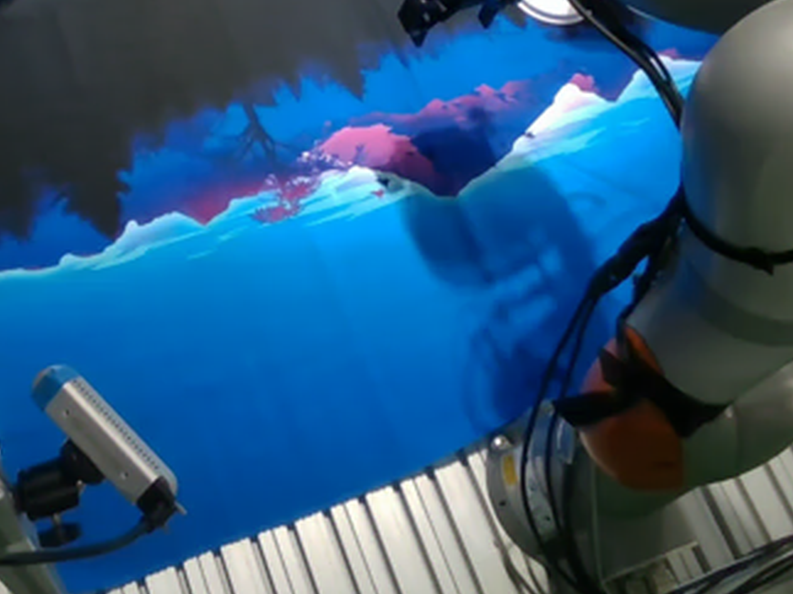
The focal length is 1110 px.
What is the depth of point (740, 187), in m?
0.743
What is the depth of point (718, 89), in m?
0.729
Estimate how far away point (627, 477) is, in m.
0.966
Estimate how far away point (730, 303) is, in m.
0.851
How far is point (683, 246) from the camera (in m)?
0.885
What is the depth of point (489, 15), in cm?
132.7
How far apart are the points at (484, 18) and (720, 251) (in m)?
0.574
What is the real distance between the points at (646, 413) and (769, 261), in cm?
19.8
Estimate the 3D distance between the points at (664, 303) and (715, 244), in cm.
10.7
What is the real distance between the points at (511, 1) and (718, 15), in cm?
47.0
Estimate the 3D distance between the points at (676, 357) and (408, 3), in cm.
51.9
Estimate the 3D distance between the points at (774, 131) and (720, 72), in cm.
5.3
